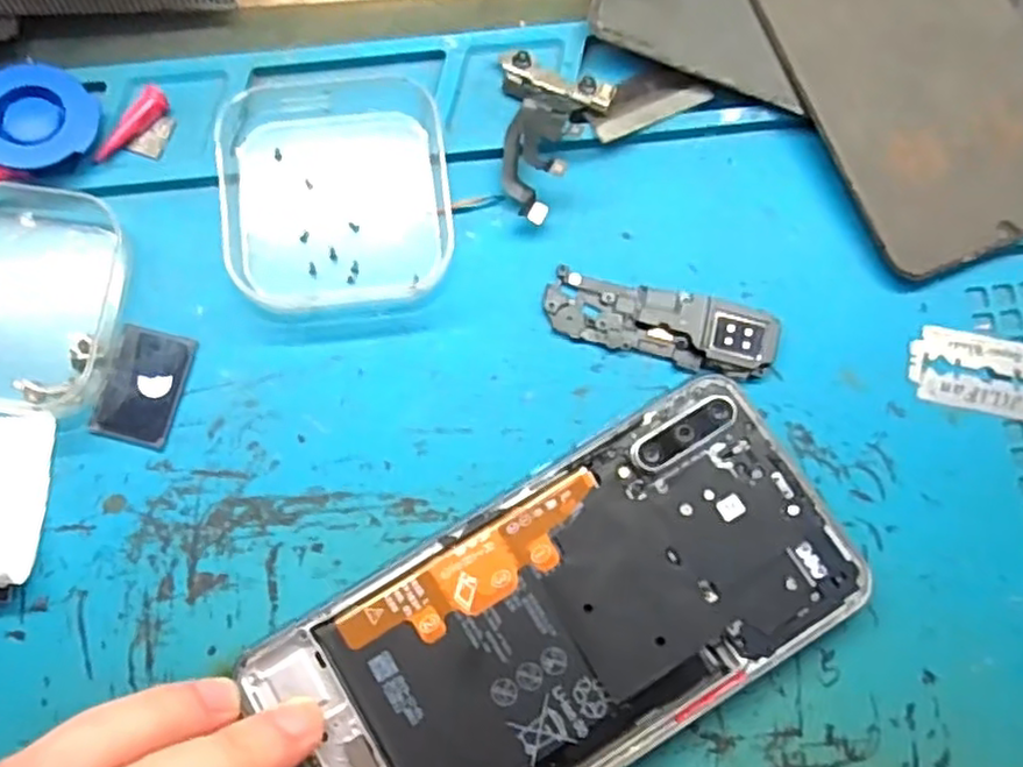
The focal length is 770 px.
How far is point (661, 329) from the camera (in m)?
0.216
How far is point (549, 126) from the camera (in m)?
0.225
